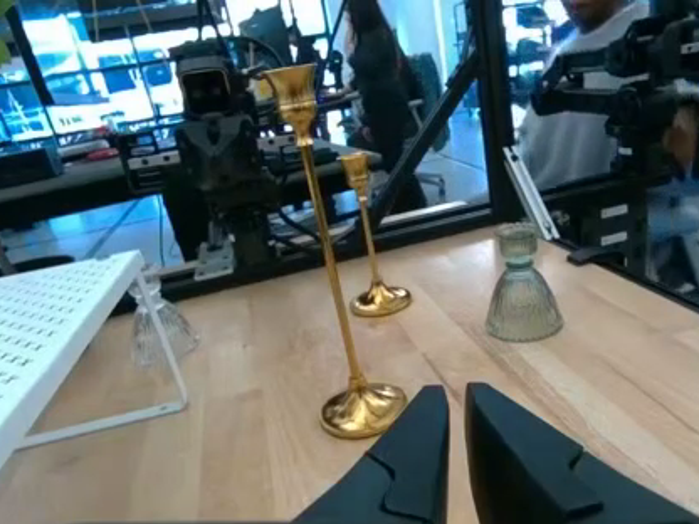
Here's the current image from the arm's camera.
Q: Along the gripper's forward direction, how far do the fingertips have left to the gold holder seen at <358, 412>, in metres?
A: 0.250m
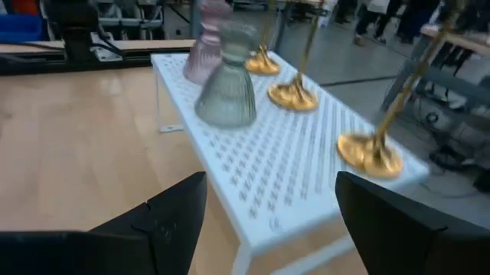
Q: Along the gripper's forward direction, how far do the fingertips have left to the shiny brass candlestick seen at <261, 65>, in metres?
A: 0.295m
